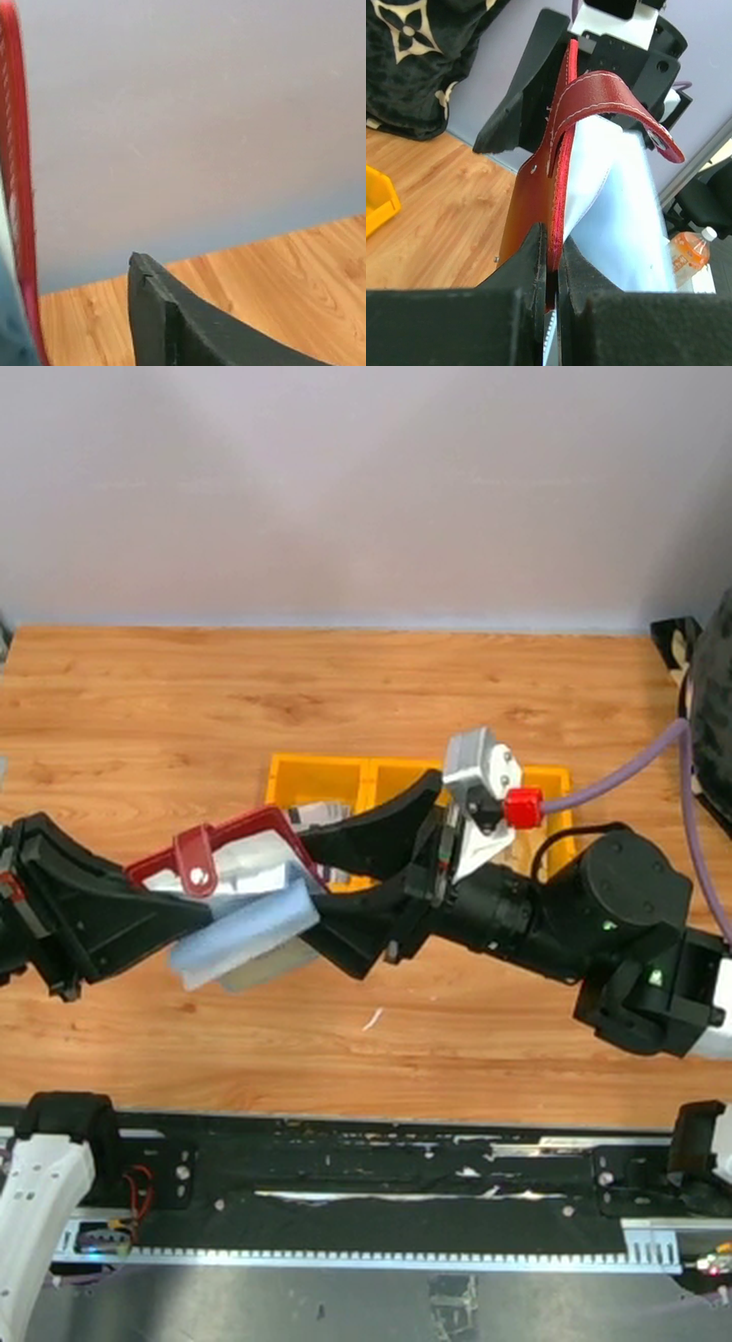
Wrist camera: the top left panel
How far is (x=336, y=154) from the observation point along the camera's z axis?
34.16 inches

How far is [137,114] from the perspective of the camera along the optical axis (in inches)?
28.49

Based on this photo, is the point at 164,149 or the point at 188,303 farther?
the point at 164,149

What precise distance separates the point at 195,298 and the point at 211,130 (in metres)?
0.667

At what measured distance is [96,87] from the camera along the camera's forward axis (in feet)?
2.249

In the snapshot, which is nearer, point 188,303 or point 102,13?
point 188,303

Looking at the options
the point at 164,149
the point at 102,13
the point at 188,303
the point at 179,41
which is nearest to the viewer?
the point at 188,303

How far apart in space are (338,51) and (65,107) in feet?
1.203

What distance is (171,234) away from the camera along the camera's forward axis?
0.833 m

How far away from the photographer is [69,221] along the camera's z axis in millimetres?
762

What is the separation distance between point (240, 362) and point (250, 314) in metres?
0.661

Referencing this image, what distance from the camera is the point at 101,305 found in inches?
29.33

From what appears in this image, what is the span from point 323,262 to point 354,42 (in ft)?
0.957

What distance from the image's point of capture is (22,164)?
108 mm

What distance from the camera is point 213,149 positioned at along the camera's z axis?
790mm

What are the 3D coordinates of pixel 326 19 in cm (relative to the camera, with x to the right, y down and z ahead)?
(17.5, -20.6, 75.7)

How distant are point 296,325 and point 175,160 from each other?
26.0 centimetres

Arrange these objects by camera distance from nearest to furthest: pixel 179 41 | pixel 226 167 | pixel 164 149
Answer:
1. pixel 179 41
2. pixel 164 149
3. pixel 226 167

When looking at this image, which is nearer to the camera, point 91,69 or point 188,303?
point 188,303

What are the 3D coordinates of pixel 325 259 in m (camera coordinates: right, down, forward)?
(0.186, 0.104, 0.804)

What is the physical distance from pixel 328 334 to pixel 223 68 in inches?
13.68

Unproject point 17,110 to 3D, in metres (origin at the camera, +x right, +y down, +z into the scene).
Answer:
(-0.033, -0.015, 0.105)

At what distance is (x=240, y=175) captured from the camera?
0.825 m
